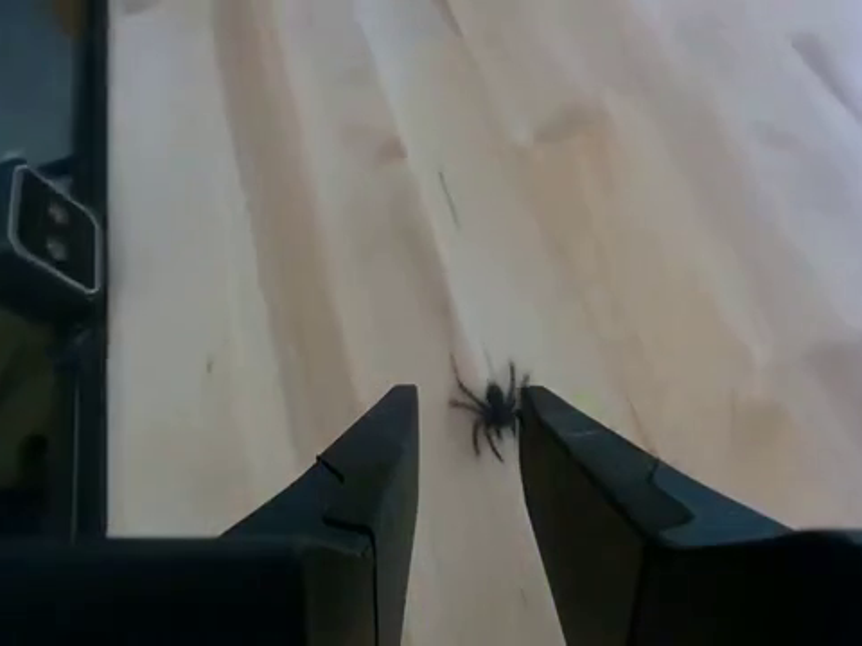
<question>In gripper-forward terms, how far away is the dark spider at (487, 411) from the tips?</question>
<answer>8 cm</answer>
<question>Looking at this frame, should the TCP go left to align with the dark spider at (487, 411)? Answer yes or no.</question>
<answer>no</answer>
